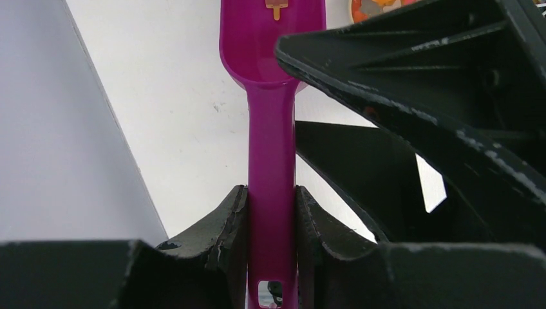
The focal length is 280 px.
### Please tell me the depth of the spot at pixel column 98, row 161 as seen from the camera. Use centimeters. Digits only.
43.6

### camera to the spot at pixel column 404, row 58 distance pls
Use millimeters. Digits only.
96

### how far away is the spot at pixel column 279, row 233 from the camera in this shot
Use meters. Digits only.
0.119

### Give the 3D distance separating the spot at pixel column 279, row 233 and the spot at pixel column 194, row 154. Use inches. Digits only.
12.7

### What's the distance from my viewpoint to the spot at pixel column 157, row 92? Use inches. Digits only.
15.2

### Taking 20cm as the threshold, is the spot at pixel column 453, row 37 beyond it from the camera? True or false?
false

